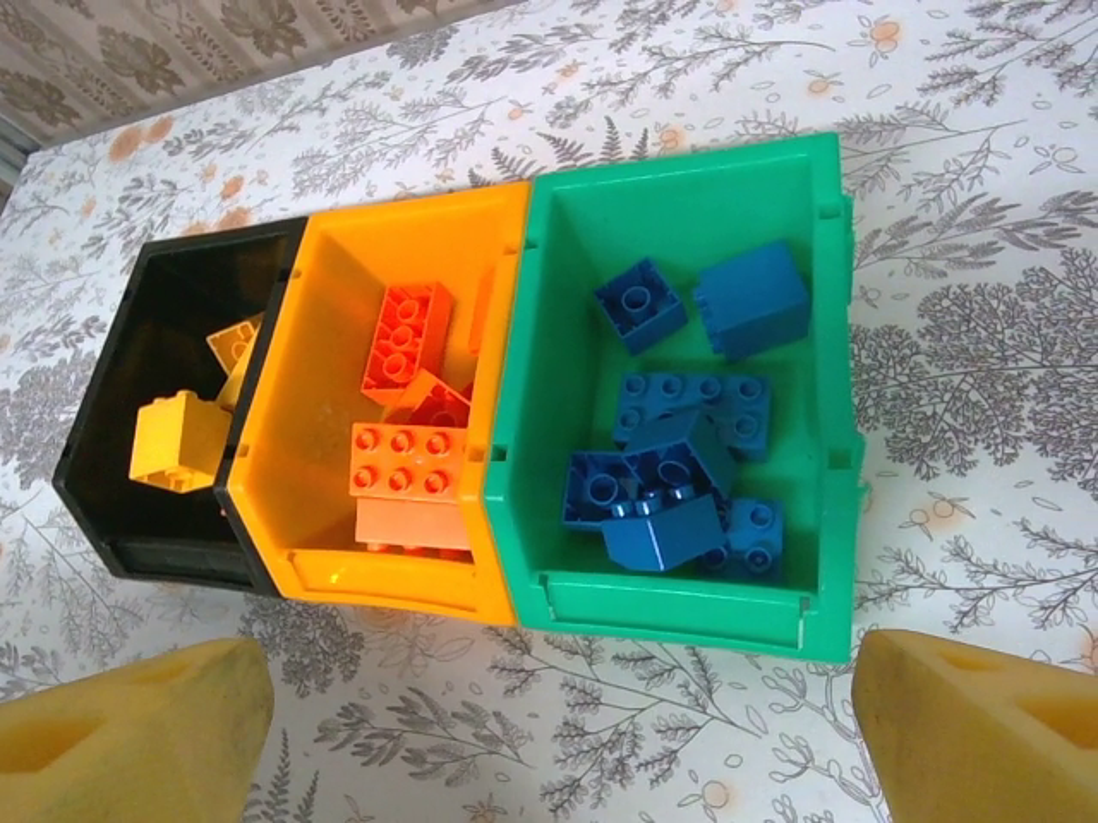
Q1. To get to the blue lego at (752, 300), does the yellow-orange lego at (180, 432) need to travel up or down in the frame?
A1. up

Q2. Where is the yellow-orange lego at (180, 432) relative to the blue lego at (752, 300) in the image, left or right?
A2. left

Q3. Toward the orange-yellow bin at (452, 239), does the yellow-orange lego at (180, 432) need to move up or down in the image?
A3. up

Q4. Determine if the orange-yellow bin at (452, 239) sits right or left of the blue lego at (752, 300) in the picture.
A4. left

